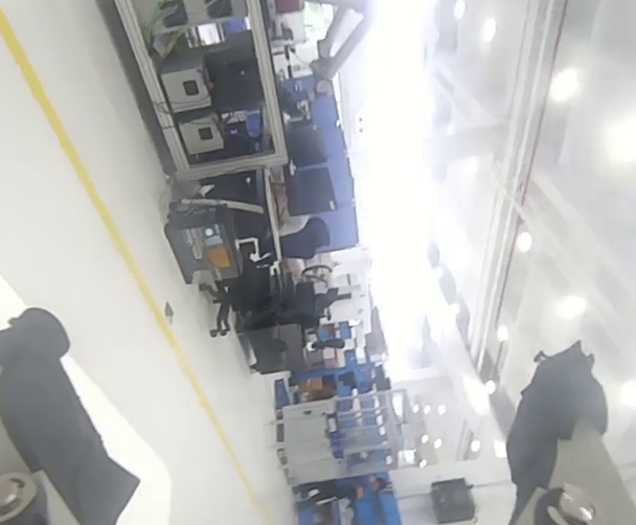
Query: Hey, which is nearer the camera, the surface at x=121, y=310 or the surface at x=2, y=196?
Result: The surface at x=2, y=196.
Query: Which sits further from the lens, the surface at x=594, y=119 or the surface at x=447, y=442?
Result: The surface at x=447, y=442.
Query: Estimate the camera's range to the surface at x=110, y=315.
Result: 2.2 m.
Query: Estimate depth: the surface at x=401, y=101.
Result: 7.0 m.
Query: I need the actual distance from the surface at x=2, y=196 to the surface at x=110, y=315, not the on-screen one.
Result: 0.7 m.
